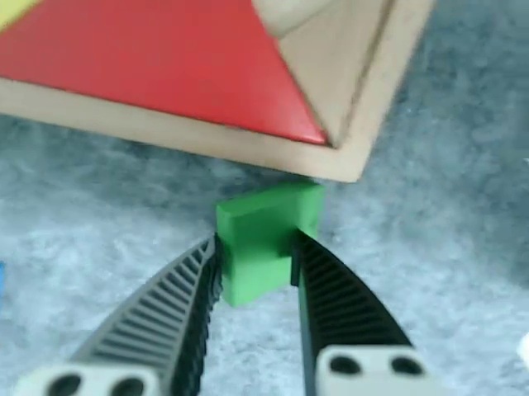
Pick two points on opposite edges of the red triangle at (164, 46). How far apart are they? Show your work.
Real span ~ 6.5 cm
Endpoints: (24, 17), (289, 73)
Span in the image = sqrt((289 - 24)**2 + (73 - 17)**2) = 271 px
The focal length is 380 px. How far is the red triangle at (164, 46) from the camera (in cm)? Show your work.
Distance = focal length * real span / span in the image = 380 * 6.5 / 271 = 9.1 cm
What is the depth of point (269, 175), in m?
0.123
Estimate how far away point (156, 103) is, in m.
0.099
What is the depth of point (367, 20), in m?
0.096
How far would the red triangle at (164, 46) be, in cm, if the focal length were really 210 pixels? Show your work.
Distance = focal length * real span / span in the image = 210 * 6.5 / 271 = 5.0 cm
